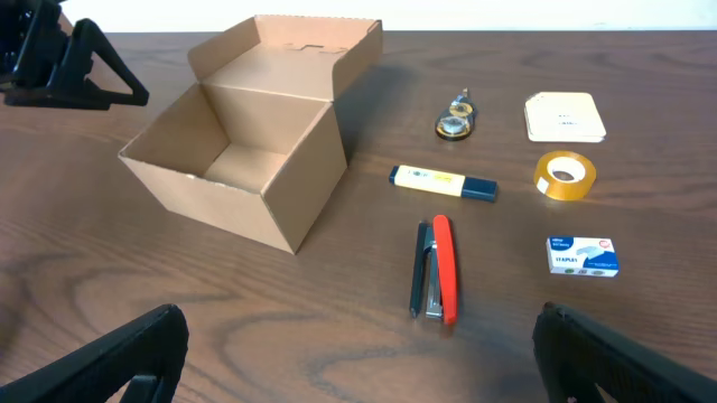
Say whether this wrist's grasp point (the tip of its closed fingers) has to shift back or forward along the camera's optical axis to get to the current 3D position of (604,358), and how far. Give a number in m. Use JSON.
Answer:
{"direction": "back", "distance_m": 0.025}

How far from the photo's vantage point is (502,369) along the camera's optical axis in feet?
0.938

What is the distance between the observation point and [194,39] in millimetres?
770

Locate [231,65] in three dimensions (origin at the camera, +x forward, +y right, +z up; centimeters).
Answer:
(48.0, -16.4, 17.8)

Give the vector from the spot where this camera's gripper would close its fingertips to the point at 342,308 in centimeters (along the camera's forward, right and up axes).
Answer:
(24.5, -1.2, -6.7)

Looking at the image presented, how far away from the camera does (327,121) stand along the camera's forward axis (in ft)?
1.238

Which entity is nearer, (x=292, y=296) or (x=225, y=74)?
(x=292, y=296)

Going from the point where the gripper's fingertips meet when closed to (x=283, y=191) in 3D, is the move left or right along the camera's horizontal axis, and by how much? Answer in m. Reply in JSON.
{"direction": "left", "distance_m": 0.065}

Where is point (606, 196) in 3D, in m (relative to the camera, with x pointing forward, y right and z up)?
(0.368, 0.257, 0.003)

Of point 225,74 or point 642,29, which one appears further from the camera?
point 642,29

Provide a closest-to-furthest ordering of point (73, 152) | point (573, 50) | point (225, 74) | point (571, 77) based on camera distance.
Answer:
point (225, 74)
point (571, 77)
point (573, 50)
point (73, 152)

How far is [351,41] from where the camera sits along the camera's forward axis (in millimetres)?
475

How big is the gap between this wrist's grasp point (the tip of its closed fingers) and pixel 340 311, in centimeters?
25.3

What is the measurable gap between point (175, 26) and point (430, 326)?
33.18 inches

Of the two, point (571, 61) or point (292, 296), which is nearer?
point (292, 296)

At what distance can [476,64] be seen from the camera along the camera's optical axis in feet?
1.797

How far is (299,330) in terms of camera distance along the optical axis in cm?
33.3

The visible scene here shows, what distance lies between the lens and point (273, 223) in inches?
13.56

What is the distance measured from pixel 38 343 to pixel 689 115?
75.4 cm

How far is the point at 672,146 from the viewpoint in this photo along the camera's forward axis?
0.395m

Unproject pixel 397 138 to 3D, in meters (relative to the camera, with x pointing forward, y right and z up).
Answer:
(0.473, 0.055, 0.080)

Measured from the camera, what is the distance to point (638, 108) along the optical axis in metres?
0.439

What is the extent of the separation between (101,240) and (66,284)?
0.060m

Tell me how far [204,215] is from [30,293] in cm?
21.6

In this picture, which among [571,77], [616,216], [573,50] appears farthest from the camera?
[573,50]

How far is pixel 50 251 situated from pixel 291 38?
411 mm

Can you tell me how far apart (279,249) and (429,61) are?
384mm
